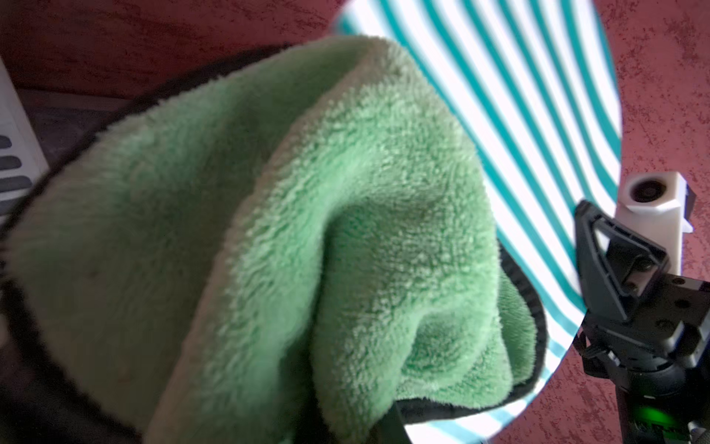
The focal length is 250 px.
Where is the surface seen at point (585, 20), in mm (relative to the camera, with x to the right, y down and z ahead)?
(129, -103, 137)

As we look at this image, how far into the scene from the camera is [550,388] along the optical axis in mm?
615

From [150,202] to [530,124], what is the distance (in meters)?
0.172

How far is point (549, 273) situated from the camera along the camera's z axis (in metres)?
0.172

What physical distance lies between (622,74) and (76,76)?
33.75 inches

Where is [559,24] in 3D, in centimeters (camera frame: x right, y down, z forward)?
(10.8, -9.5, 12.9)

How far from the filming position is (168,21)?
1.043 ft

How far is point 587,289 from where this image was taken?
186mm

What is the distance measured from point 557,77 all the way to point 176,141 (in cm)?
18.4

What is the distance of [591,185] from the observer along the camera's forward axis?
176 millimetres

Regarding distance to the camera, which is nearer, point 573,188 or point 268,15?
point 573,188

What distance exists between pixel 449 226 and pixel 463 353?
0.039m

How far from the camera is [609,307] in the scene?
0.585 feet

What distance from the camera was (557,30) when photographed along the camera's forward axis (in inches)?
5.11

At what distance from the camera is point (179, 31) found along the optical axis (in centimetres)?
33.5

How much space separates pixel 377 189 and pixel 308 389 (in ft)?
0.180

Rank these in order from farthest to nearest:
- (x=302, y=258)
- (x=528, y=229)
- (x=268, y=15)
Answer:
(x=268, y=15) > (x=528, y=229) > (x=302, y=258)

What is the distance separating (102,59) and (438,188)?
1.589 ft

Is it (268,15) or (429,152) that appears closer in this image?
(429,152)

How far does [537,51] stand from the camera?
126 millimetres

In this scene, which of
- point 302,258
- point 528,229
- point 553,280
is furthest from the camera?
point 553,280

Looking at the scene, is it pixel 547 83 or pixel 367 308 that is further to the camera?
pixel 547 83

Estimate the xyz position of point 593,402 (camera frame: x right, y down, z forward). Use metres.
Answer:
(0.550, 0.390, 0.565)
